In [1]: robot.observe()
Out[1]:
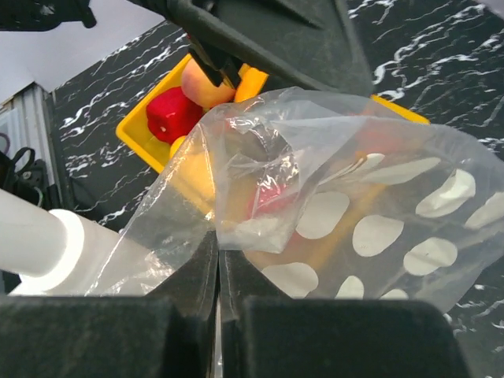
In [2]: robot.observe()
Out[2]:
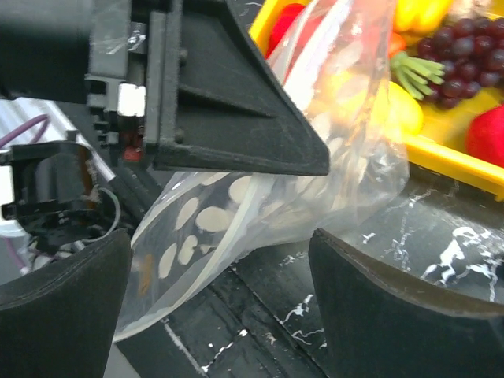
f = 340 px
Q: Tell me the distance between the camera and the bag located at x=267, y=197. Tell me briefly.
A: The camera is 16.7 cm from the bag located at x=267, y=197.
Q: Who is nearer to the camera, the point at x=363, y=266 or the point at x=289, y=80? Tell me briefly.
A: Going with the point at x=363, y=266.
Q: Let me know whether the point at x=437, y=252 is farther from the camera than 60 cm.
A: No.
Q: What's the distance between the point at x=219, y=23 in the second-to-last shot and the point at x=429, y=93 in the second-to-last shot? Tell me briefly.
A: About 43.6 cm apart.
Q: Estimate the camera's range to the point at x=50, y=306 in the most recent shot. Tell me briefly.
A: About 7.7 cm from the camera.
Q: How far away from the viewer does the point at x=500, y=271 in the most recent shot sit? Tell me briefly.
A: 36.6 cm, roughly.
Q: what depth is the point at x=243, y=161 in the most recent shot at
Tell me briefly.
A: Approximately 13.4 cm.
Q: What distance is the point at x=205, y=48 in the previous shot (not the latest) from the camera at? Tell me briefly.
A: About 16.2 cm.
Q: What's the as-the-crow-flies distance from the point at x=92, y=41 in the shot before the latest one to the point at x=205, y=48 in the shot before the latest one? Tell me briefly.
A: Roughly 69.8 cm in a straight line.
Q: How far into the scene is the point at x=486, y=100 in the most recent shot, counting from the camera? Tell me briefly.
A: The depth is 41.2 cm.
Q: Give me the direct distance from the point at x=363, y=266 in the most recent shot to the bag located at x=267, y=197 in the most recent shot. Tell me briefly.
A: Best guess: 7.1 cm.
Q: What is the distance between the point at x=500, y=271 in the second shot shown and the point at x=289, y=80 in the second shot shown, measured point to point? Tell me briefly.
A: Around 33.8 cm.
